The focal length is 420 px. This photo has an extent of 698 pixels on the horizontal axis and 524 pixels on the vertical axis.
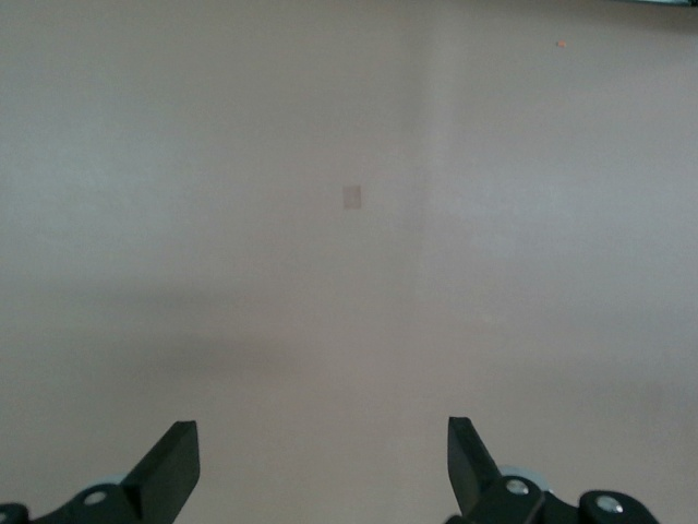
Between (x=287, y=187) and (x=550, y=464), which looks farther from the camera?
(x=550, y=464)

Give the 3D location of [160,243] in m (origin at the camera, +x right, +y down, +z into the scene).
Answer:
(-0.251, -0.030, 0.551)

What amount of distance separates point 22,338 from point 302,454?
15.89 inches

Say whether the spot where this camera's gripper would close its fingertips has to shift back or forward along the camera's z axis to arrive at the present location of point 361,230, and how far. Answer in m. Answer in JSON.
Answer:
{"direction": "forward", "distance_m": 0.393}

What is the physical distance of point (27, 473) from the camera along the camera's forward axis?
0.568 meters

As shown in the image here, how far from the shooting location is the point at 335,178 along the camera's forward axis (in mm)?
551

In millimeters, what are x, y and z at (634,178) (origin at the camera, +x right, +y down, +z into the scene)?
(378, -118, 562)

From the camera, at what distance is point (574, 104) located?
21.75 inches

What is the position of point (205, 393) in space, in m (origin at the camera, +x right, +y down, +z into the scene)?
(-0.198, 0.171, 0.568)

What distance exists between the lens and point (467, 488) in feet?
0.412

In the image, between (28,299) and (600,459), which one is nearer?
(28,299)

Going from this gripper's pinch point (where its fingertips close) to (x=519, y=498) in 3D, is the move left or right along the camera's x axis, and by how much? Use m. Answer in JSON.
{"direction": "right", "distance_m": 0.050}

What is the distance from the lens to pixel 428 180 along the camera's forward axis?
0.555 m

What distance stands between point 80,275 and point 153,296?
3.89 inches

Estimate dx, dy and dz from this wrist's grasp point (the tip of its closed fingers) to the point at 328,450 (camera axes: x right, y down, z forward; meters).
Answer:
(-0.022, 0.190, 0.415)

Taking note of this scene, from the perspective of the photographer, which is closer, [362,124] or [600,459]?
[362,124]

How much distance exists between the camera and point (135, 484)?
11.4 centimetres

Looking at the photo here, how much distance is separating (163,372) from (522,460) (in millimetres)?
510

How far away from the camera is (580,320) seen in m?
0.575

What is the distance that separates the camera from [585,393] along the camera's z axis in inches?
22.95

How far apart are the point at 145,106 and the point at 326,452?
516 millimetres

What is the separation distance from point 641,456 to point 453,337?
0.323m

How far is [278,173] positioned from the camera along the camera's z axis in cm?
54.9

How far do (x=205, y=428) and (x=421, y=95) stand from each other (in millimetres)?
529

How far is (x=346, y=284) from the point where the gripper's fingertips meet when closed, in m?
0.400
